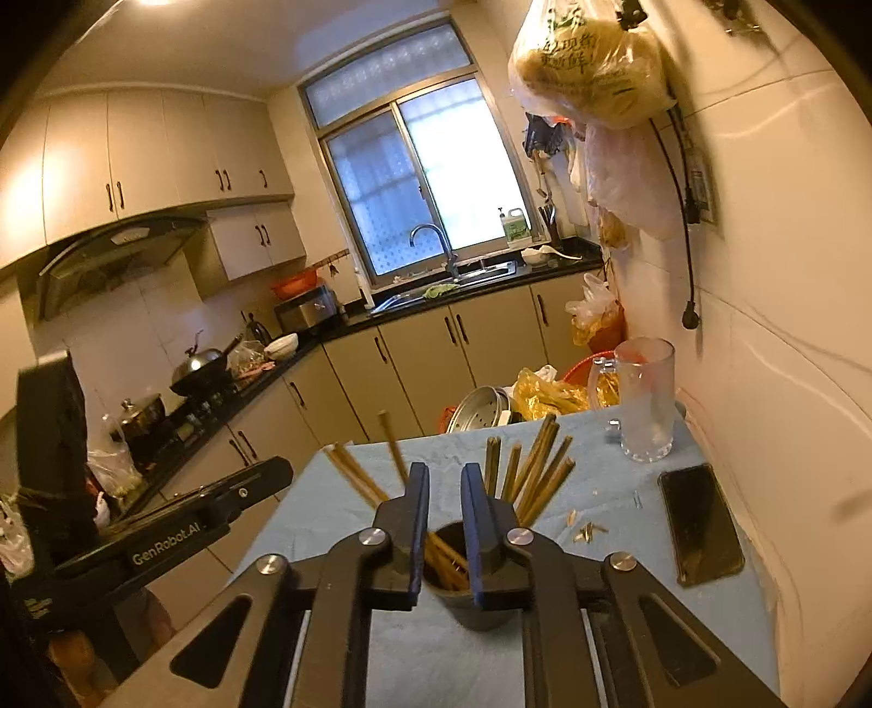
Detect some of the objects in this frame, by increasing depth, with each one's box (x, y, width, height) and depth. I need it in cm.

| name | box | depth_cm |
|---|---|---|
| black smartphone | [658, 465, 86, 122] | 23.4 |
| clear glass mug | [588, 337, 87, 125] | 32.9 |
| white plastic bag | [584, 124, 99, 116] | 43.8 |
| yellow plastic bag | [513, 368, 106, 52] | 83.9 |
| metal colander | [446, 386, 65, 47] | 97.4 |
| white plastic bag | [565, 273, 54, 72] | 108.1 |
| metal cooking pot | [171, 330, 72, 67] | 114.1 |
| white bowl | [521, 248, 28, 18] | 134.2 |
| white bowl | [264, 333, 34, 28] | 144.6 |

